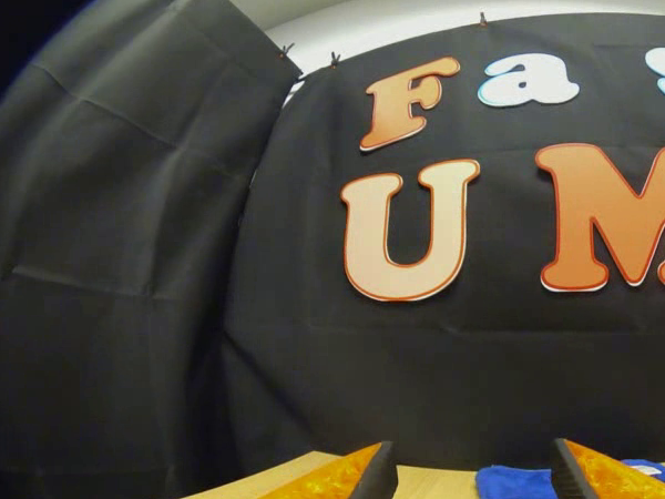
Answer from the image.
### Which has the larger depth value, the point at (489, 170) or the point at (505, 398)?
the point at (489, 170)

### Out of the point at (539, 67) and the point at (605, 255), which is closer in?
the point at (605, 255)

### Depth estimate for the point at (314, 156), please. Use centimeters.
around 89.4 centimetres

